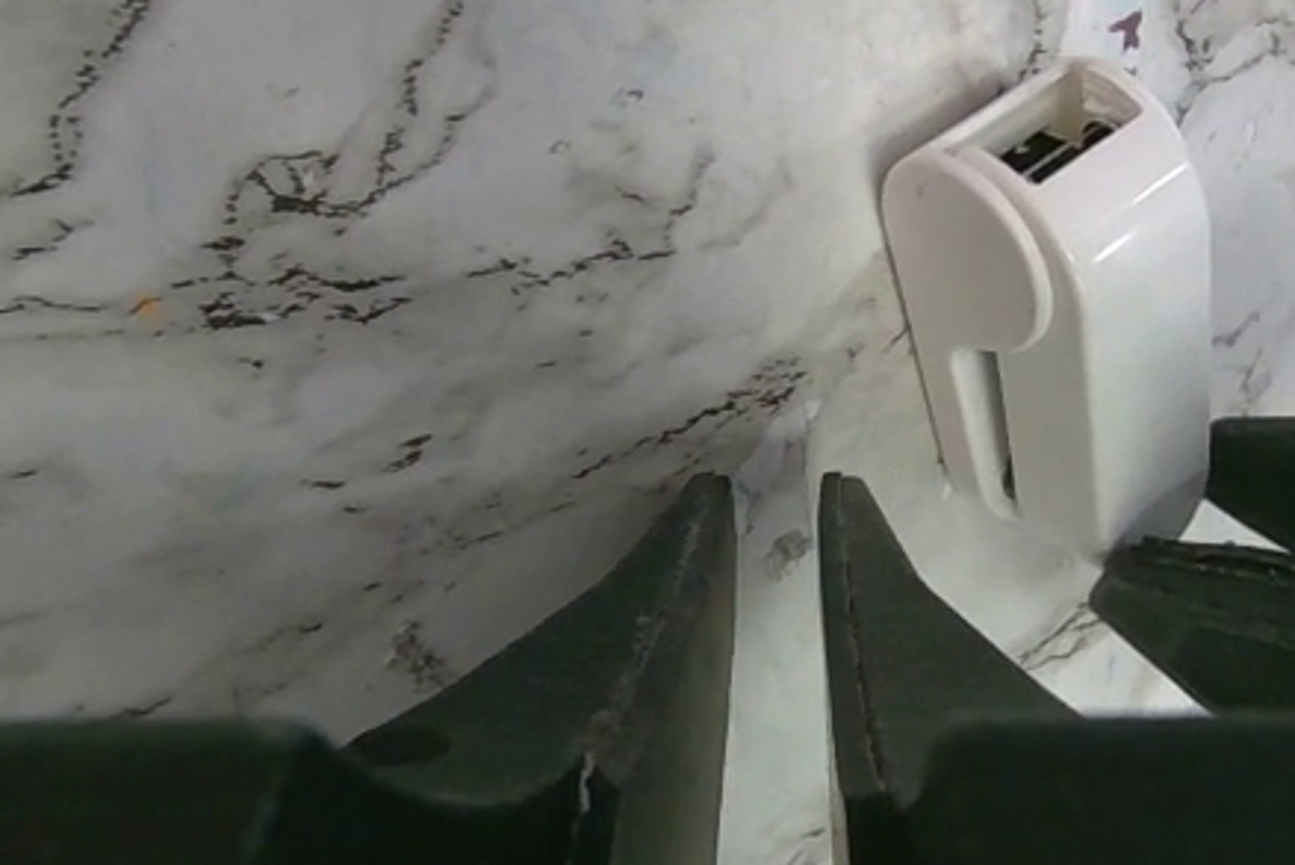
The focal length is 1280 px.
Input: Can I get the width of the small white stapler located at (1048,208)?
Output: 37 mm
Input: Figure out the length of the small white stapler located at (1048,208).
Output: 57 mm
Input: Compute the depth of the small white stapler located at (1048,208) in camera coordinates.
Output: 135 mm
